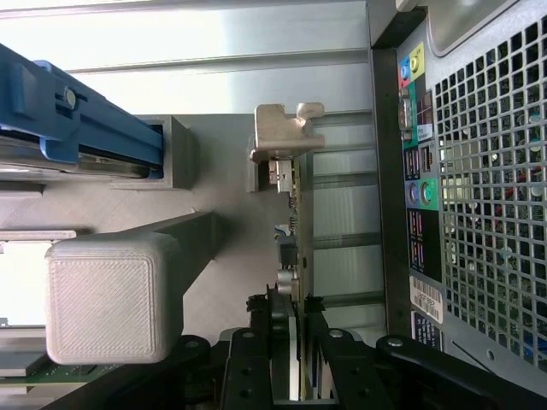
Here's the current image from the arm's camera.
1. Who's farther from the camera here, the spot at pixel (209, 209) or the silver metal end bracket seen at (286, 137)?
The spot at pixel (209, 209).
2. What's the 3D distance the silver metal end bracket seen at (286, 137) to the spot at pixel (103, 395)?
About 3.7 inches.
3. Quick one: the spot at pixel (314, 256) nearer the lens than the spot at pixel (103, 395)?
Nope.
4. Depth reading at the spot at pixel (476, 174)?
About 5.4 inches.
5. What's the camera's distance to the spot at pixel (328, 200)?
About 8.7 inches.
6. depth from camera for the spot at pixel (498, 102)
About 4.7 inches.
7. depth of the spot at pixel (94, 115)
About 4.1 inches.
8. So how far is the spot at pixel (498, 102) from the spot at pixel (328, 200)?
About 4.6 inches.
